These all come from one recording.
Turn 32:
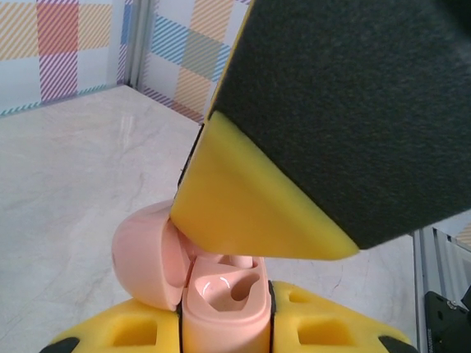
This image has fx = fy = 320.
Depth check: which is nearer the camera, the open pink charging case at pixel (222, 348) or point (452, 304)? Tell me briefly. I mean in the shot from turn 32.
The open pink charging case at pixel (222, 348) is nearer.
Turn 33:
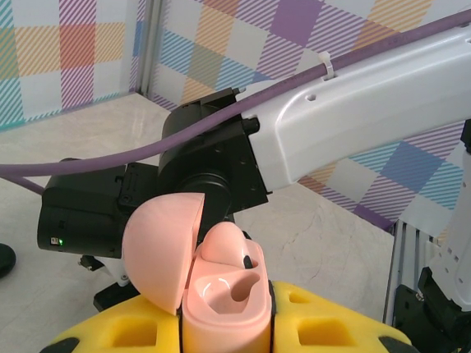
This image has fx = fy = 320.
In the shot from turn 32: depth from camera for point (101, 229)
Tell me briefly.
15.9in.
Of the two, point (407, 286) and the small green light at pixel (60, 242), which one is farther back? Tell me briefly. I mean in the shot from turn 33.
I'd go with point (407, 286).
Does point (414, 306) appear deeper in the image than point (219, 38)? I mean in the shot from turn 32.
no
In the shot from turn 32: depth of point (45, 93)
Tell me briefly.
About 24.3in from the camera.
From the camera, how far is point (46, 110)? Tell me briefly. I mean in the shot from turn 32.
About 22.8in.
